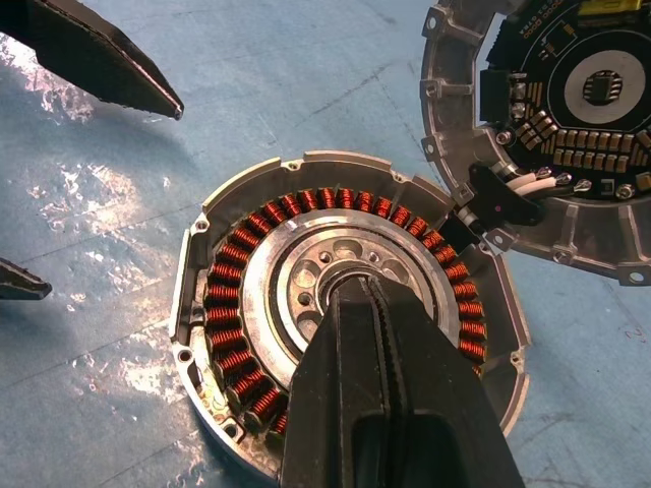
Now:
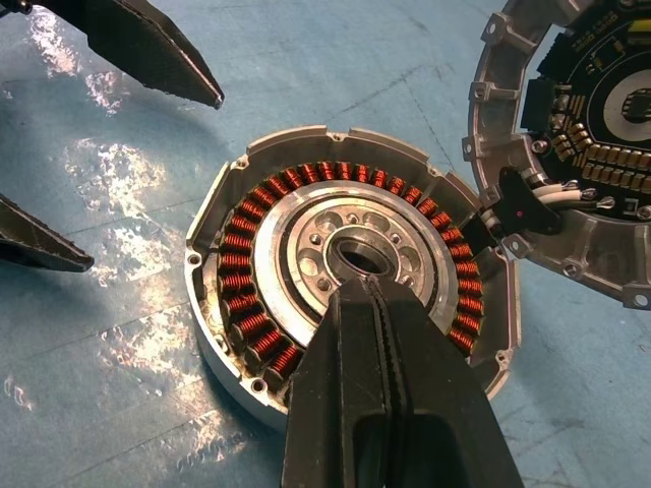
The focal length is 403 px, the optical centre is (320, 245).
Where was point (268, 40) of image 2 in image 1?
[234, 44]
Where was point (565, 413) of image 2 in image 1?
[554, 407]
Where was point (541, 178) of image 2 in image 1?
[512, 169]
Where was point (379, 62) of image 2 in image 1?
[350, 60]
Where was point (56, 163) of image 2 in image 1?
[16, 185]
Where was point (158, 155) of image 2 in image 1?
[124, 170]
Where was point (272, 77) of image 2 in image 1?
[239, 82]
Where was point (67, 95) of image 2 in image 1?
[26, 113]
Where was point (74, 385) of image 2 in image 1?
[44, 418]
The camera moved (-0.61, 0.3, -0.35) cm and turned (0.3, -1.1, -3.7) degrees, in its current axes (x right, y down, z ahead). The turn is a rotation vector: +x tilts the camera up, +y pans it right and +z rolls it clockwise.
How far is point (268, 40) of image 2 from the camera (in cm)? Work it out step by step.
In image 1: (234, 44)
Lens distortion: small
Without the rotation = (234, 44) rotated by (-0.3, 1.1, 3.7) degrees = (255, 42)
Disparity in x = 255 - 268 = -13 px
Pixels from centre = 255 - 320 = -65 px
Depth = (focal length · move right - pixels from centre · move ahead) / disparity = (403 · (-0.61) - (-65) · (-0.35)) / (-13) = (-245.83 - 22.75) / (-13) = -268.58 / (-13) = 20.7 cm
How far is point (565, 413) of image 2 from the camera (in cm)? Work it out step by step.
In image 1: (554, 407)
Lens distortion: small
Without the rotation = (554, 407) rotated by (-0.3, 1.1, 3.7) degrees = (554, 427)
Disparity in y = 427 - 413 = 14 px
Pixels from centre = 427 - 245 = 182 px
Depth = (focal length · move down - pixels from centre · move ahead) / disparity = (403 · 0.3 - 182 · (-0.35)) / 14 = (120.9 - (-63.7)) / 14 = 184.6 / 14 = 13.2 cm
